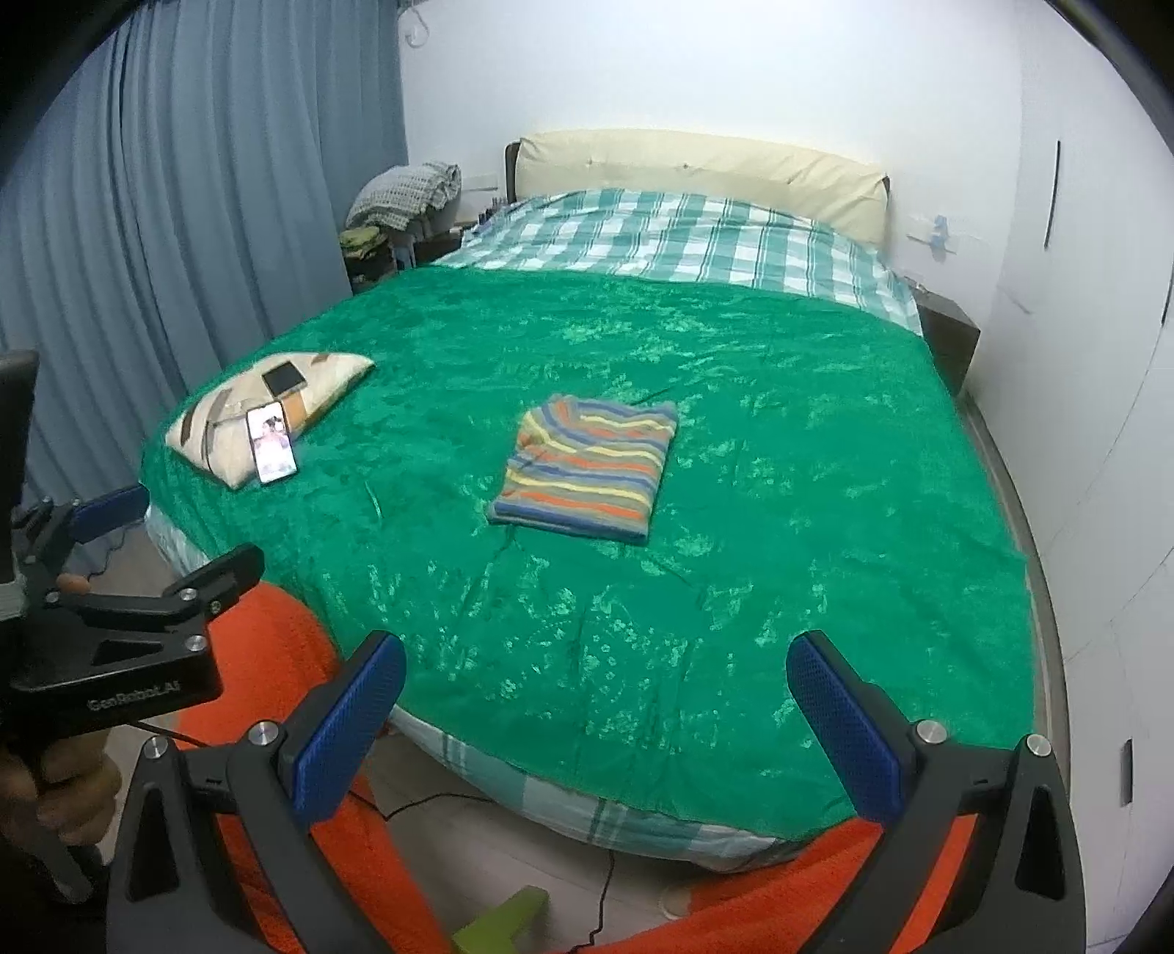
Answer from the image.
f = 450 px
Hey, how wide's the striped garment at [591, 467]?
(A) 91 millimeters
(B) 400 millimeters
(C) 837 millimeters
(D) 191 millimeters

(D) 191 millimeters

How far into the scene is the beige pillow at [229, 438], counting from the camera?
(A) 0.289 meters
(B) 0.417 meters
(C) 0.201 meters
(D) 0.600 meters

(D) 0.600 meters

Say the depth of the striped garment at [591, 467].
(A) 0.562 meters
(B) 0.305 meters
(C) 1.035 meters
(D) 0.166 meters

(A) 0.562 meters

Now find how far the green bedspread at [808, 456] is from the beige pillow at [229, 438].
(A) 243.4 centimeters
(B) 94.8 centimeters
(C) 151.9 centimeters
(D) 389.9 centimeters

(B) 94.8 centimeters

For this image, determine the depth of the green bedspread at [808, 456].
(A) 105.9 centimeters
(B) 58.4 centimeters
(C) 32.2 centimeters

(B) 58.4 centimeters

